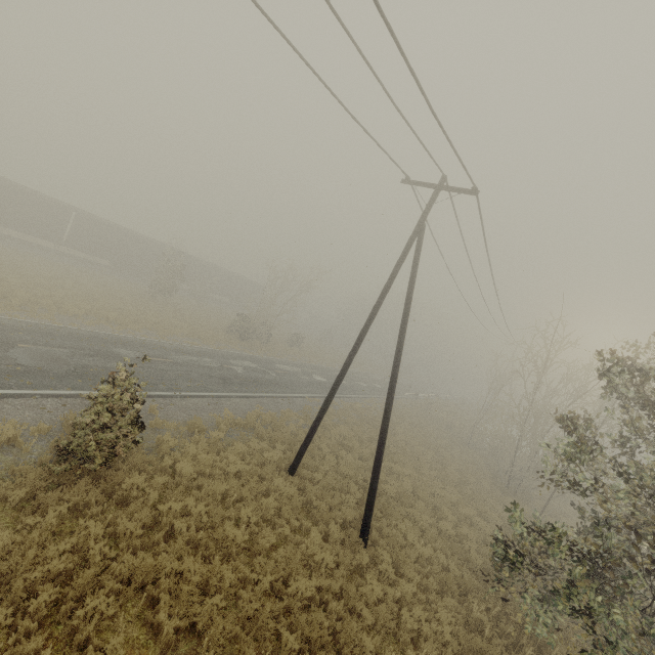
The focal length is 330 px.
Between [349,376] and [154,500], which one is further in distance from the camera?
[349,376]

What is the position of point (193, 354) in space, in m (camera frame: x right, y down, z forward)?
(-8.61, 1.75, 21.11)

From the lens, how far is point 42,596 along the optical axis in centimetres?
564

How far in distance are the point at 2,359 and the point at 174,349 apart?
30.1 ft

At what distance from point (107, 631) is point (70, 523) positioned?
2685 millimetres

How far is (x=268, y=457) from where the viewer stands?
12.7 meters

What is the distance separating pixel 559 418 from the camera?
27.5ft

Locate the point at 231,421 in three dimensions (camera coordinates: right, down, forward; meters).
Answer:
(-4.25, 4.16, 14.53)

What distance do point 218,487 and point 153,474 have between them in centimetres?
202

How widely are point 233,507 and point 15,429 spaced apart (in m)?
6.28

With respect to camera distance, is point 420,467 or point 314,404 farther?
point 314,404

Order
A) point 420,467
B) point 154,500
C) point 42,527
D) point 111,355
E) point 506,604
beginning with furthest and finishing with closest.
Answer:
point 420,467 > point 111,355 > point 506,604 > point 154,500 > point 42,527

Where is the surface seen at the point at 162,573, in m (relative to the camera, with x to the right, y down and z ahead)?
(-3.34, 4.98, 6.62)

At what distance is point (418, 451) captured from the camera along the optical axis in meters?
21.1

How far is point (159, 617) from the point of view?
20.0 ft

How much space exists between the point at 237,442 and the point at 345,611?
269 inches

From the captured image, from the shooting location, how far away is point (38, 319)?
55.2 feet

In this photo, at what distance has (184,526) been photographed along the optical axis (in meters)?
8.27

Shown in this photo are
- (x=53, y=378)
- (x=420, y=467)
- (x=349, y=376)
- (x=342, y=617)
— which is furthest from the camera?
(x=349, y=376)

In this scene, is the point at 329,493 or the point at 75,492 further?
the point at 329,493

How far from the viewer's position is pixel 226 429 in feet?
44.8
